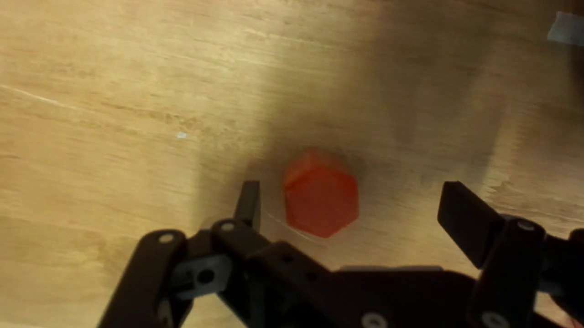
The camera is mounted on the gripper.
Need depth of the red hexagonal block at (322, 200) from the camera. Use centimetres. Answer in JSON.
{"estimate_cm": 15.4}
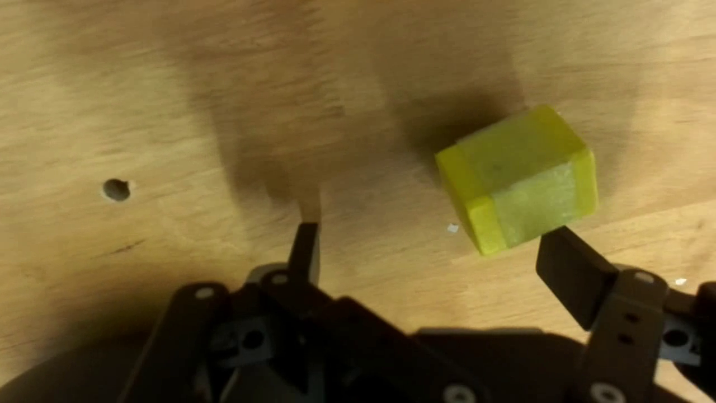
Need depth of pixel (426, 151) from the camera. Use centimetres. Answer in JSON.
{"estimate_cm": 16.1}
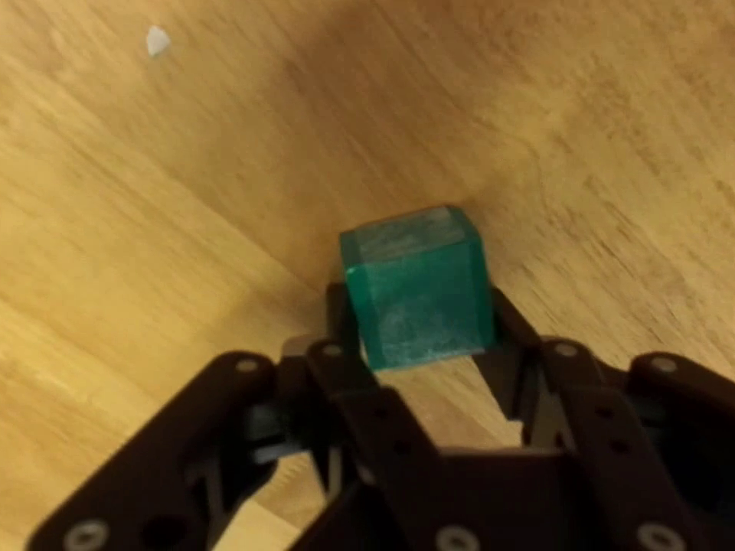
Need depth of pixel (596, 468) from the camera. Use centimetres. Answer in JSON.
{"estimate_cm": 8.4}
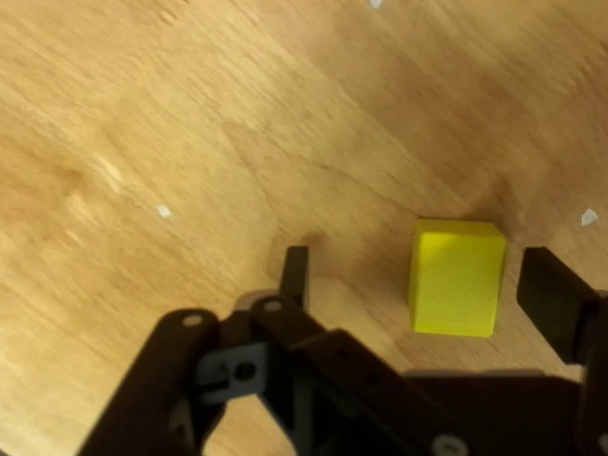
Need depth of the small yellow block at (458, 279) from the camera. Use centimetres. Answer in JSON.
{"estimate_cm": 15.6}
